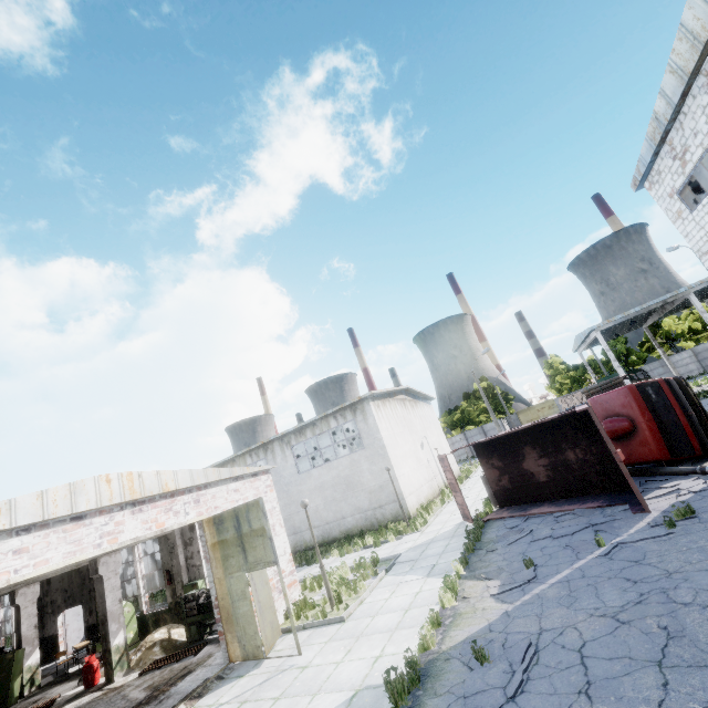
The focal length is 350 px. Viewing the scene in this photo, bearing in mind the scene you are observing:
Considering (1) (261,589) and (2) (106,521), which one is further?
(1) (261,589)

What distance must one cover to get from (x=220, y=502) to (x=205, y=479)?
3.50ft

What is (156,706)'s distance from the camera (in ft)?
29.2

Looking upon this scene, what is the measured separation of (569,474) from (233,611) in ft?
40.5

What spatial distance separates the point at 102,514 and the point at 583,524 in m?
13.3

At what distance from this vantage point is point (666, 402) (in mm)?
13086

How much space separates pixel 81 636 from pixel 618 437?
28508 mm

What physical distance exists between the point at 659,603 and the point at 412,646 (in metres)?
4.67

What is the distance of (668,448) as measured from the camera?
13.4 m

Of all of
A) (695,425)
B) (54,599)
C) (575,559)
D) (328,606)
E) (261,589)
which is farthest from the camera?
(54,599)

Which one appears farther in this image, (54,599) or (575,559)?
(54,599)

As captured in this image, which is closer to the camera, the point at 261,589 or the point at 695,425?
the point at 261,589

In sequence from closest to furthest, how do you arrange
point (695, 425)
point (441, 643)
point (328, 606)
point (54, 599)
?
point (441, 643) < point (328, 606) < point (695, 425) < point (54, 599)

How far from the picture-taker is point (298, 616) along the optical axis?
11570 mm

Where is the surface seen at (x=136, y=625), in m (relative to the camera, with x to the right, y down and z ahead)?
(-9.61, 12.01, 15.66)

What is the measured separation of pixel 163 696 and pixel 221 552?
3.54 meters

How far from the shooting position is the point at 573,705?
15.3ft

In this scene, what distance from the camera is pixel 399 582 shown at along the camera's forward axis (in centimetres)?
1155

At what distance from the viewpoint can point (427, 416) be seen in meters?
34.3

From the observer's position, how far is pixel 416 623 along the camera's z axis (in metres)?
8.44

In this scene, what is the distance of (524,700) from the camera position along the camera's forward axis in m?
5.02

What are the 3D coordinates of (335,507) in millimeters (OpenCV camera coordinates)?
(-1213, 10178, 23516)

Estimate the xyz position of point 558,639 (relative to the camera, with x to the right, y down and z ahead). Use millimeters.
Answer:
(3477, 4872, 6031)
